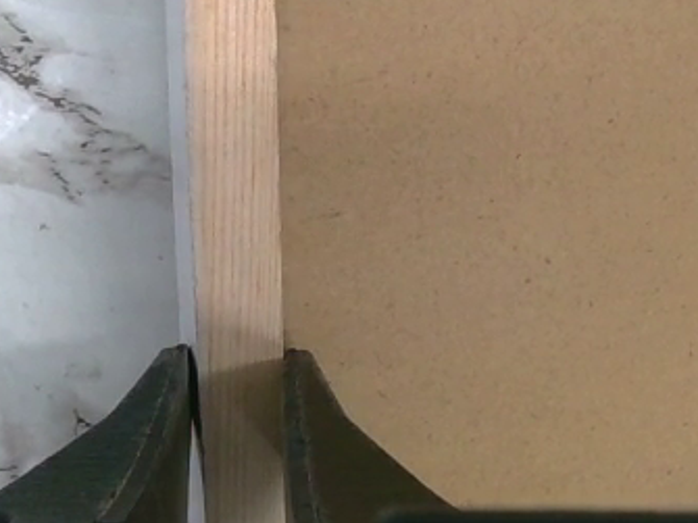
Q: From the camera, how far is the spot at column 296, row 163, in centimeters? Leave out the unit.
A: 14.8
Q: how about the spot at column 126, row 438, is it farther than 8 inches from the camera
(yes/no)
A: No
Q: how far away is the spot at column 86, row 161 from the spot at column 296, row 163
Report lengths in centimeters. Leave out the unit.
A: 4.6
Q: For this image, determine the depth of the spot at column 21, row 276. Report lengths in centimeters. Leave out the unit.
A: 16.0
